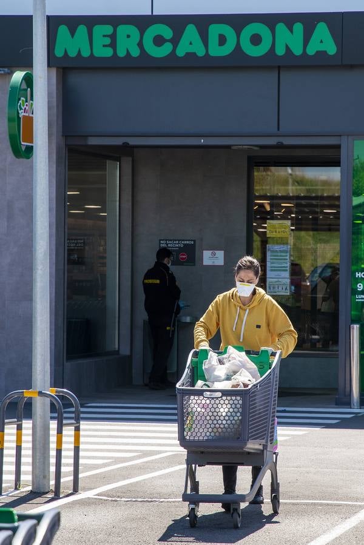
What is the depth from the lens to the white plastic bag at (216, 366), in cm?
1360.2
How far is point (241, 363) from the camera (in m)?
13.633
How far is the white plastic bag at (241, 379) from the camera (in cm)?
1332.0
